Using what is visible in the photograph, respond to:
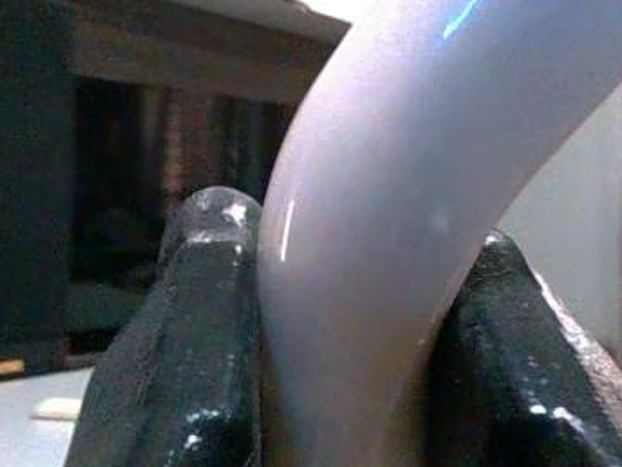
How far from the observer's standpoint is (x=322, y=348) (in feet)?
0.230

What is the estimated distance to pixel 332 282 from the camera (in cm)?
6.7

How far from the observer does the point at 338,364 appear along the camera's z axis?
0.231 feet

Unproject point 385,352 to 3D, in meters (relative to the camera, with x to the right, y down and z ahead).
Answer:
(0.007, 0.011, 0.070)

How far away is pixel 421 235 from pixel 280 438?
0.089ft

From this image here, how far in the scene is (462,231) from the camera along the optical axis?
6.6cm

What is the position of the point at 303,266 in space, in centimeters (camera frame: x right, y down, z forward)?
(-0.1, 0.3, 6.8)

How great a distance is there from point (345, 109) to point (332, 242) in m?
0.012

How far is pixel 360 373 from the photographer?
0.071 meters

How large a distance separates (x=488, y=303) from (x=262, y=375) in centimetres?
2.3

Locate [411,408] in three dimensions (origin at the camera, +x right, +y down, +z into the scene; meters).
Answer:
(0.010, 0.017, 0.074)

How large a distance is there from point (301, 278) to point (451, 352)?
1.6cm

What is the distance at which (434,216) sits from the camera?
2.52 inches

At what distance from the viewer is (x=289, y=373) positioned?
0.237ft

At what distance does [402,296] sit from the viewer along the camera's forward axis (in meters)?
0.067

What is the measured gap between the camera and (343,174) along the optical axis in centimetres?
6.5
